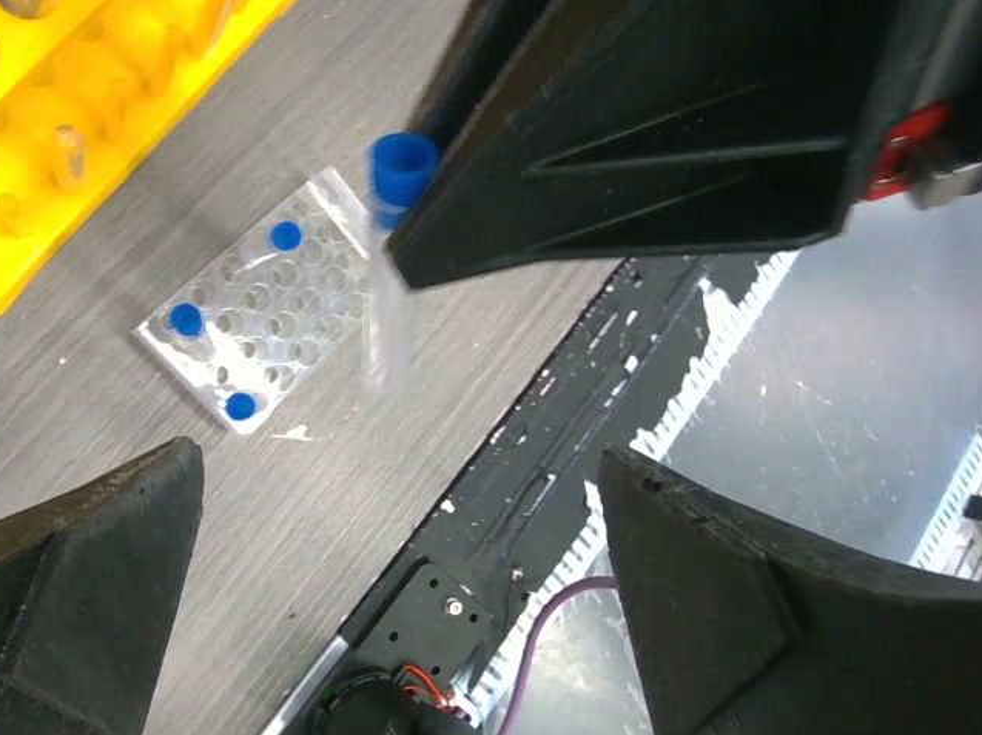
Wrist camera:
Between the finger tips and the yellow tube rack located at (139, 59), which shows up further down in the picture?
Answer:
the finger tips
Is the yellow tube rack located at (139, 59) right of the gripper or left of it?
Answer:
left
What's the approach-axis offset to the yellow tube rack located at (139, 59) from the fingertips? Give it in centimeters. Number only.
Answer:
24.5
